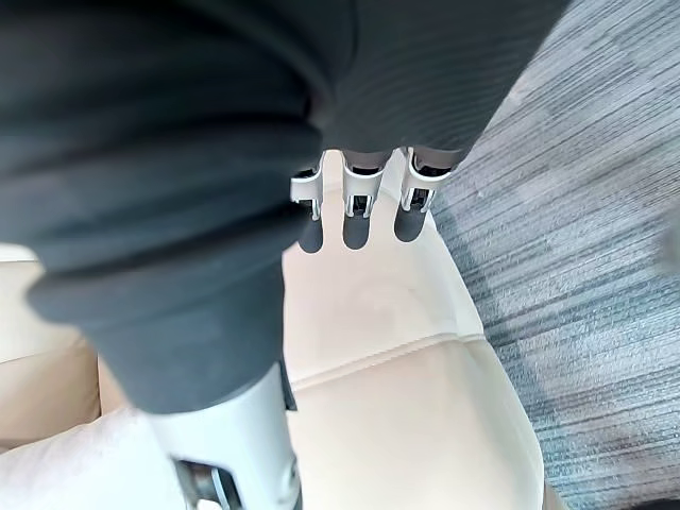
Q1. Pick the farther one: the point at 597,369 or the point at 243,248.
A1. point at 597,369

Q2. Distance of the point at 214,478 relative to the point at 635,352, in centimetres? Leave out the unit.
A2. 60.9

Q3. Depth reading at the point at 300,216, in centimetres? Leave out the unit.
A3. 6.6

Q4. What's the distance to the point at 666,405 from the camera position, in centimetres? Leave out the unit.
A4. 43.4

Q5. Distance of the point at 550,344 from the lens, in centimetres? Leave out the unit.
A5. 51.9

